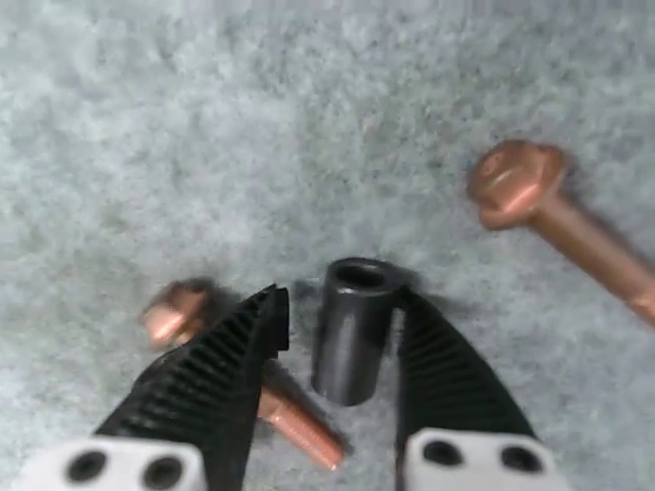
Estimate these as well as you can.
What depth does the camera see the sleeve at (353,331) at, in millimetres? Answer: About 102 millimetres.
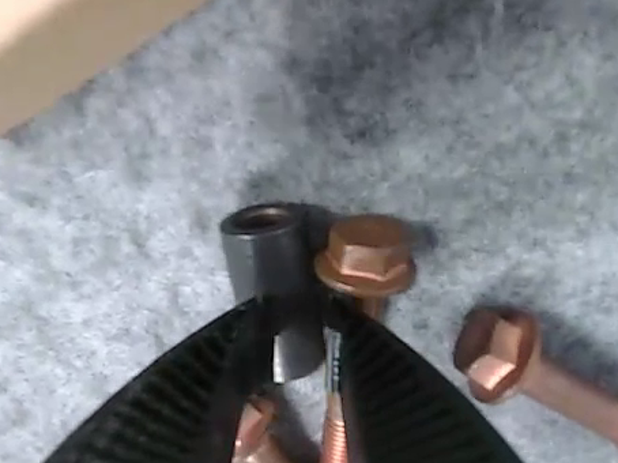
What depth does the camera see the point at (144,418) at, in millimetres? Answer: About 96 millimetres.
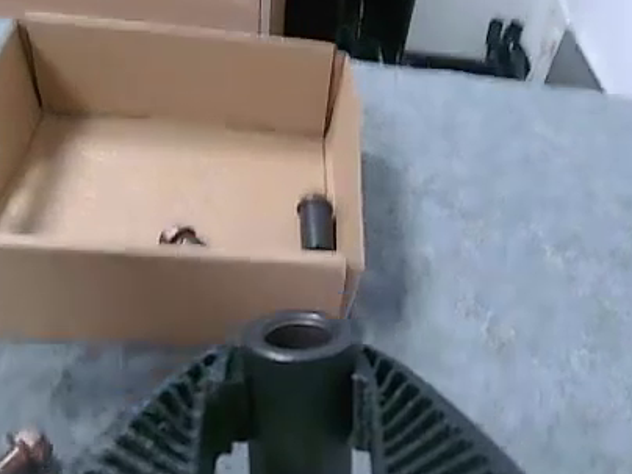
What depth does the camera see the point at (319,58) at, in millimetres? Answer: About 417 millimetres.
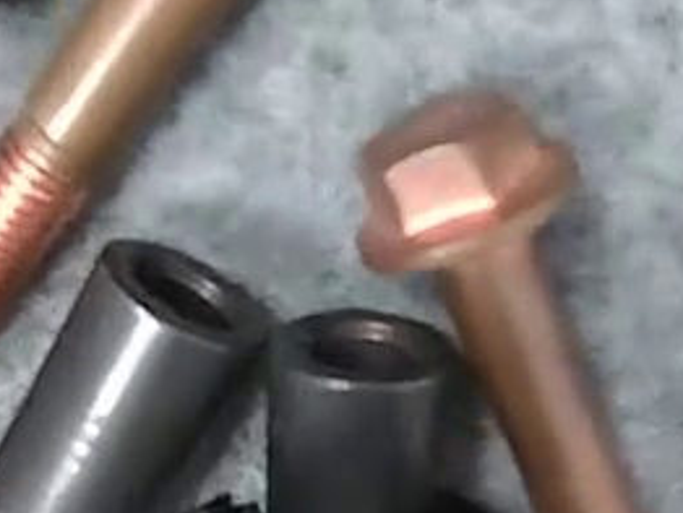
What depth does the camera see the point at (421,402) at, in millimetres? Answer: About 111 millimetres.
